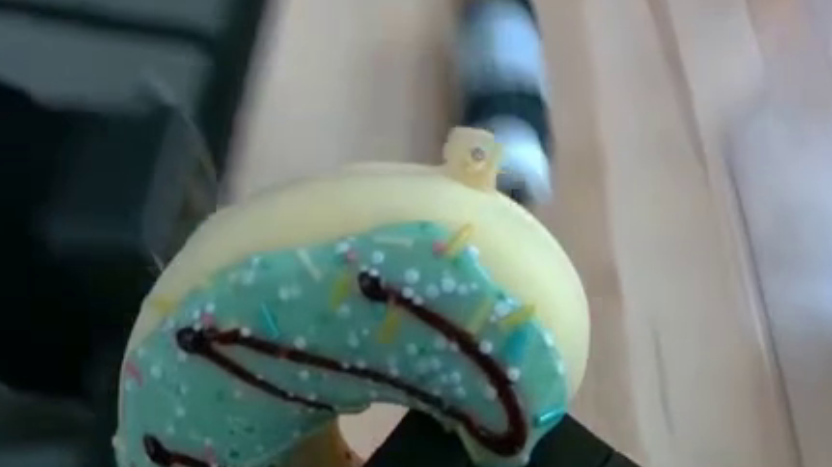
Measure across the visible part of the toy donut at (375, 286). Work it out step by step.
True size ≈ 5.9 cm
Edge pixels: (151, 293), (571, 394)
Size in pixels = √((571 − 151)² + (394 − 293)²) = 432 px
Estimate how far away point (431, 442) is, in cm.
7.7
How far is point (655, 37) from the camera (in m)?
0.294
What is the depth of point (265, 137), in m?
0.226
